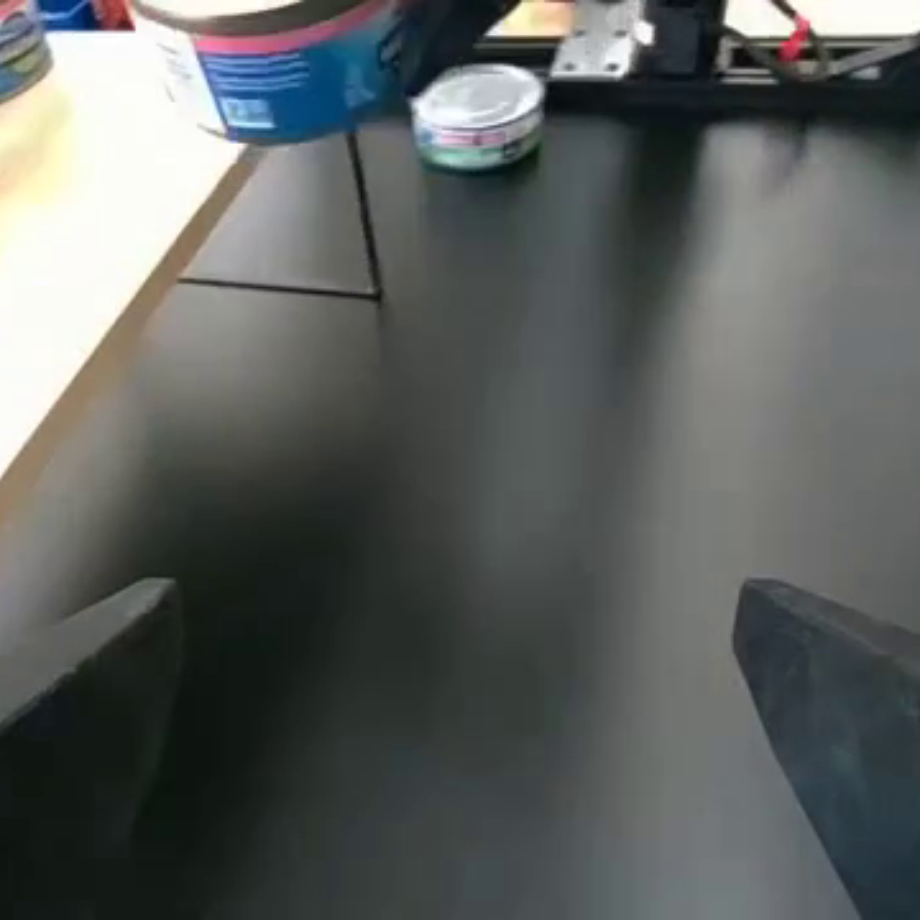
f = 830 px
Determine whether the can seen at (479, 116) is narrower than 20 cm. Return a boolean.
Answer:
True
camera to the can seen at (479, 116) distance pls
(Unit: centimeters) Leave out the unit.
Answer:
52.8
